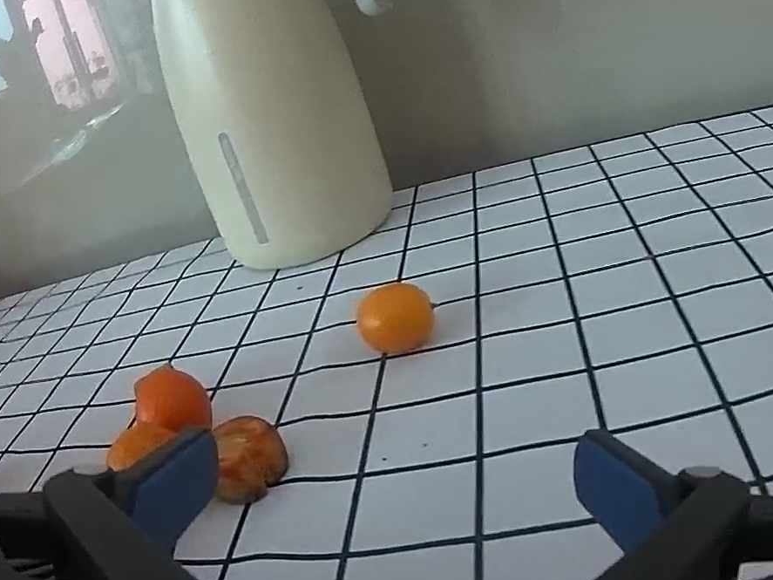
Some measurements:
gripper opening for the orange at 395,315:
4 centimetres.
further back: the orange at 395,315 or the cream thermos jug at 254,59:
The cream thermos jug.
